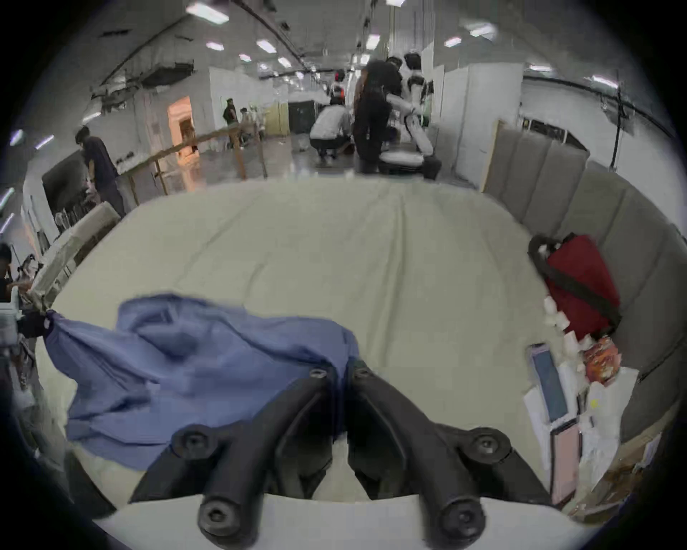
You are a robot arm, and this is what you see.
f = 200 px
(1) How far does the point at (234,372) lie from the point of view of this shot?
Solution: Estimated at 17.1 cm.
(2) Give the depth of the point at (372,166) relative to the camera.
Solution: Depth: 216.9 cm.
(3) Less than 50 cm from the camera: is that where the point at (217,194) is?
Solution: no
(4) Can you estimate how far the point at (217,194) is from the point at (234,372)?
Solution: It comes to 83.0 cm.
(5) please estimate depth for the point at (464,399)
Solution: 20.4 cm.
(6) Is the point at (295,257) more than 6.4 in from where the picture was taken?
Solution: yes
